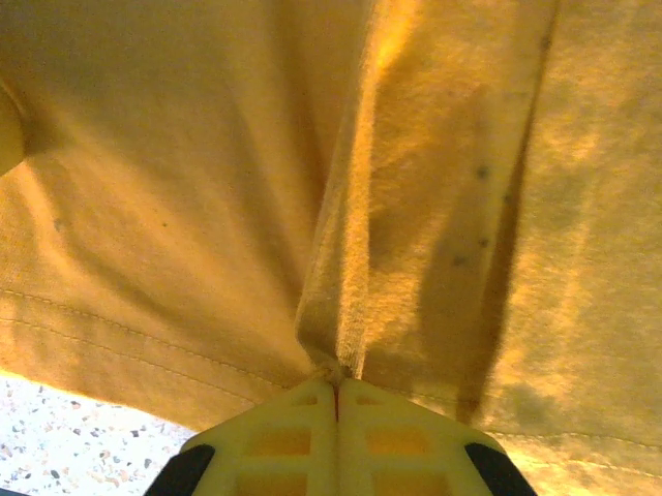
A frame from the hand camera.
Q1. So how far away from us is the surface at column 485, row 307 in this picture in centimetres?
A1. 9.7

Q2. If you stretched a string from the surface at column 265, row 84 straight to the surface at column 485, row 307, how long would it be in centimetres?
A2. 7.5

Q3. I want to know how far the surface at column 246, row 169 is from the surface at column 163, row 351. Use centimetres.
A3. 5.6

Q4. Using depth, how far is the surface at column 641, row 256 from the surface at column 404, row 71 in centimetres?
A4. 6.7

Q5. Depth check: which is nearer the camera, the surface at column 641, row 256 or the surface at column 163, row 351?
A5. surface at column 641, row 256

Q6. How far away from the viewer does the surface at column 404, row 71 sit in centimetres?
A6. 9.0

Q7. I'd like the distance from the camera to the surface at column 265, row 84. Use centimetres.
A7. 9.5

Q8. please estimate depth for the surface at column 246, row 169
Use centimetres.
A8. 9.9

